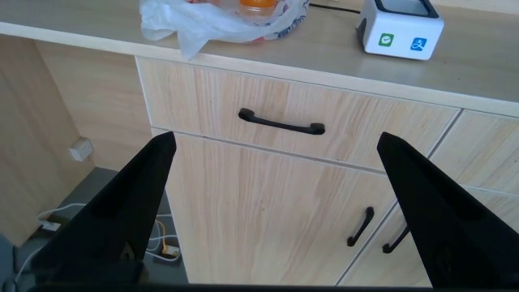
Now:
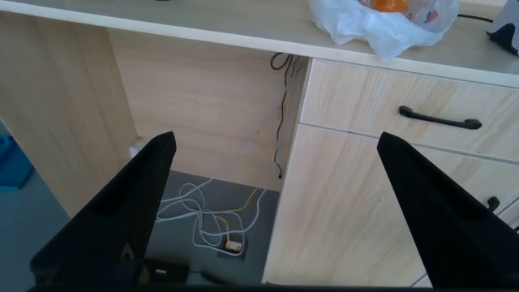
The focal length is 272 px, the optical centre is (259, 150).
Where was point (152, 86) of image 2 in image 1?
[83, 85]
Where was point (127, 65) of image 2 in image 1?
[55, 63]
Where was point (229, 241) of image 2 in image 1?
[166, 245]
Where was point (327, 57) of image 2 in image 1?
[144, 55]
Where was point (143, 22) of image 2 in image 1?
out of view
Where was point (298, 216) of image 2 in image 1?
[194, 223]
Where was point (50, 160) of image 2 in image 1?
out of view
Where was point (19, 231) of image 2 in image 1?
out of view
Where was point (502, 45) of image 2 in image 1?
[360, 41]
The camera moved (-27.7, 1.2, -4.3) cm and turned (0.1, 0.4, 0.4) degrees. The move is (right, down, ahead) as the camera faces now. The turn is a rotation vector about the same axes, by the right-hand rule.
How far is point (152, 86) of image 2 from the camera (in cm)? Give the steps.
Match in image 1: (83, 85)
Lens distortion: small
Without the rotation = (83, 85) rotated by (-0.1, -0.4, -0.4) degrees = (80, 86)
Parallax in x = 80 - 152 = -72 px
Pixels from centre = 80 - 259 = -179 px
Depth = (focal length * move right - pixels from centre * move ahead) / parallax = (272 * (-27.7) - (-179) * (-4.3)) / (-72) = (-7534.4 - 769.7) / (-72) = -8304.1 / (-72) = 115.3 cm
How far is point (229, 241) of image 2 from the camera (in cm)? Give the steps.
Match in image 1: (166, 245)
Lens distortion: small
Without the rotation = (166, 245) rotated by (-0.1, -0.4, -0.4) degrees = (164, 246)
Parallax in x = 164 - 229 = -65 px
Pixels from centre = 164 - 259 = -95 px
Depth = (focal length * move right - pixels from centre * move ahead) / parallax = (272 * (-27.7) - (-95) * (-4.3)) / (-65) = (-7534.4 - 408.5) / (-65) = -7942.9 / (-65) = 122.2 cm
